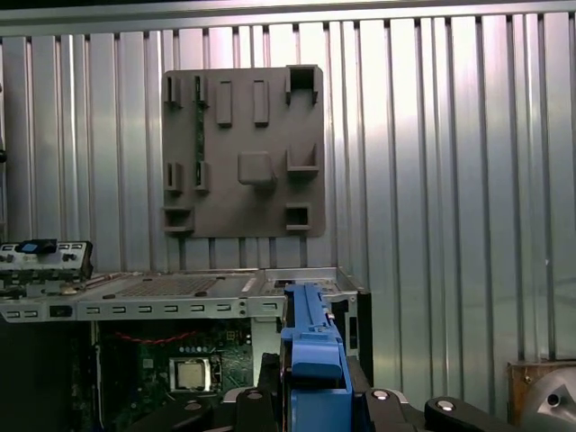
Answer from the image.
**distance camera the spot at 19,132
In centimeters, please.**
Roughly 47.0 centimeters from the viewpoint.

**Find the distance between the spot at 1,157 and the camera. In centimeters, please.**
Roughly 44.6 centimeters from the viewpoint.

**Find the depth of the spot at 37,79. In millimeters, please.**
About 470 millimeters.

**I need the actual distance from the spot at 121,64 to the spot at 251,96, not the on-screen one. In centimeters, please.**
I get 18.1 centimeters.

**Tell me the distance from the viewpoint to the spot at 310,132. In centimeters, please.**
45.4 centimeters.

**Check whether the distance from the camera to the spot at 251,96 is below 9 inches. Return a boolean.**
false

